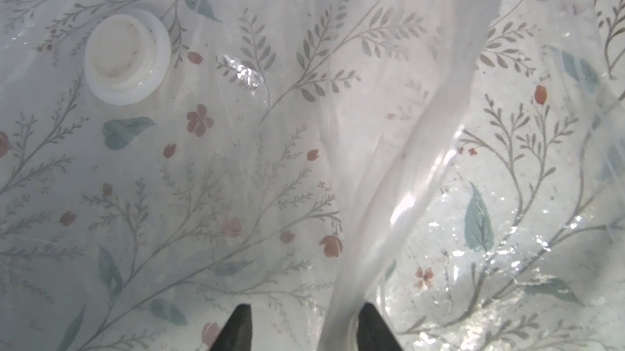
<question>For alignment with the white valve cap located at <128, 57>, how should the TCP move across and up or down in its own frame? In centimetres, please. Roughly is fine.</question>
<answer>left: 10 centimetres; up: 6 centimetres</answer>
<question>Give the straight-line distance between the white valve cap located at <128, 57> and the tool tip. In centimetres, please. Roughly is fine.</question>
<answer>16 centimetres</answer>
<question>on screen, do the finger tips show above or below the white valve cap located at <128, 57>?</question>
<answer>below</answer>
